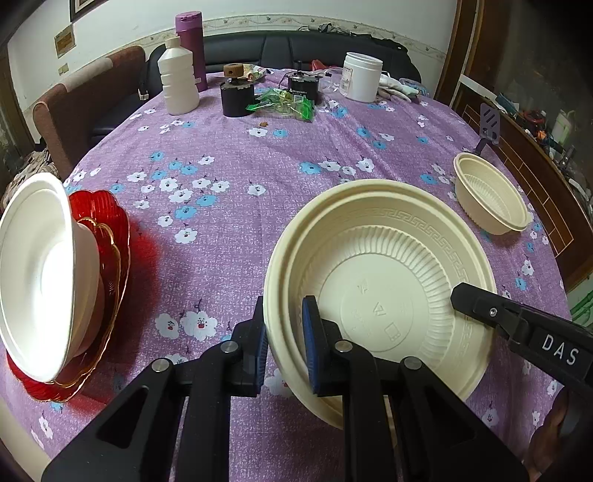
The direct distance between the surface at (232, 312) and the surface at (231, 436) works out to 9 centimeters.
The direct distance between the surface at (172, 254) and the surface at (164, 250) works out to 1 centimeter.
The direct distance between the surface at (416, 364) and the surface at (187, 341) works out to 14 centimeters.
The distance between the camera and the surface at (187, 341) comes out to 14 centimeters.
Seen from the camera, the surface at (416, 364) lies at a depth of 6 centimeters.
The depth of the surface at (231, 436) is 11 centimeters.
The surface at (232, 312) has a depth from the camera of 16 centimeters.
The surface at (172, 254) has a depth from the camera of 18 centimeters.
